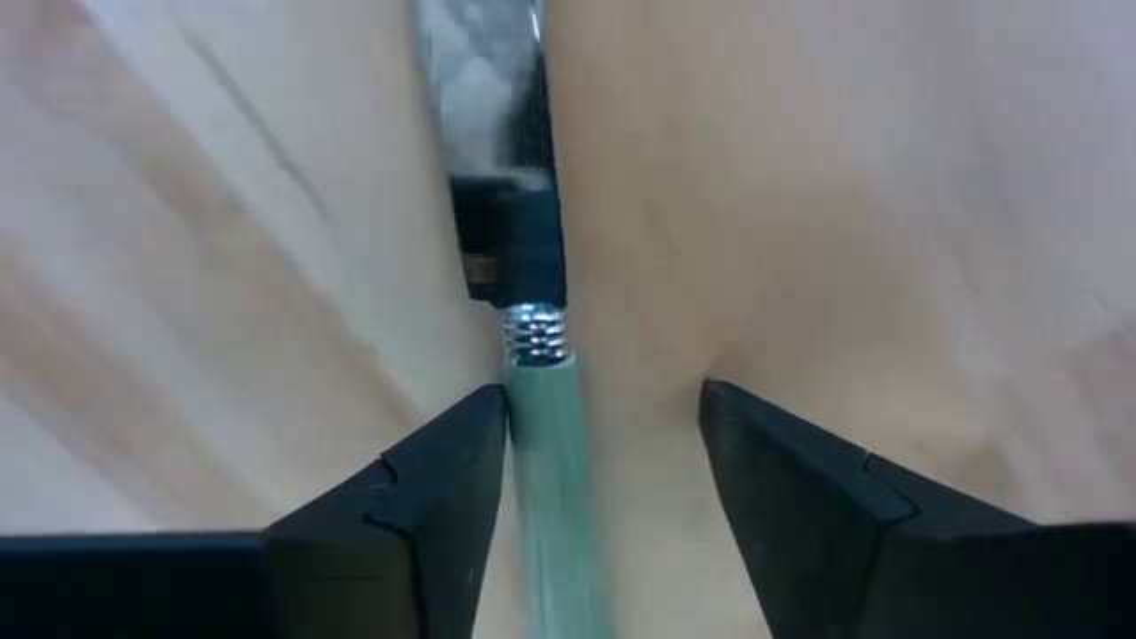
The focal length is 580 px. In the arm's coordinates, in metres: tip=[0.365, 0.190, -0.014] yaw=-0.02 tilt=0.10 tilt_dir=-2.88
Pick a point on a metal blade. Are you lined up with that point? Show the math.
Metal blade: at (489, 107)
Going straight down, the gripper lands at: (620, 414)
Error right in the picture: about -0.019 m
Error up in the picture: about 0.056 m
Picture right, in the arm's axes = (cos(yaw), sin(yaw)) = (cos(-0.02), sin(-0.02)) = (1.000, -0.020)
Picture up, in the arm's axes = (-sin(yaw), cos(yaw)) = (0.020, 1.000)
Move = error right * picture right + error up * picture up = -0.019 * (1.000, -0.020) + 0.056 * (0.020, 1.000) = (-0.018, 0.056) m
Goal = tip + move = (0.365, 0.190) + (-0.018, 0.056) = (0.347, 0.246) m
Length of the move = sqrt((-0.018)^2 + 0.056^2) = 0.059 m
Lined up (within 0.02 m)? 0.059 >= 0.02, so no
